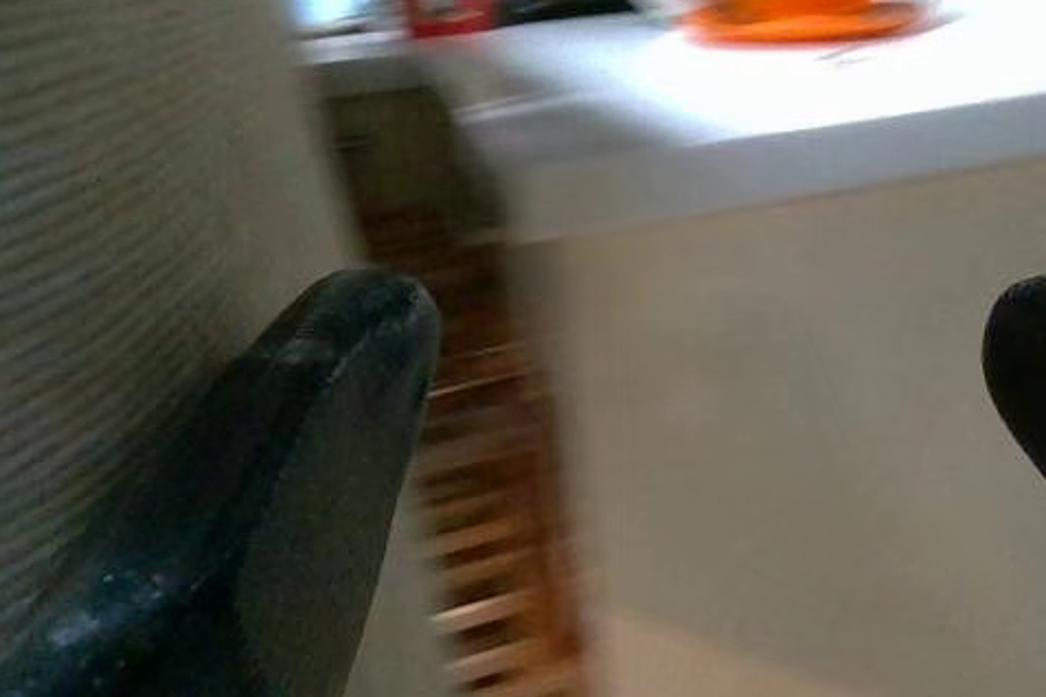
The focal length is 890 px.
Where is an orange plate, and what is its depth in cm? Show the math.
Location: (893, 16)
Endpoints: (689, 30), (924, 16)
Apparent size = sqrt((924 - 689)^2 + (30 - 16)^2) = 235 px
Physical size: about 19.6 cm
Depth = focal length * physical size / apparent size = 890 * 19.6 / 235 = 74.2 cm
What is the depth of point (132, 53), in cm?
8.1
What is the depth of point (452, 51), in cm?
81.2
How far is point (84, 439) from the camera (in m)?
0.072
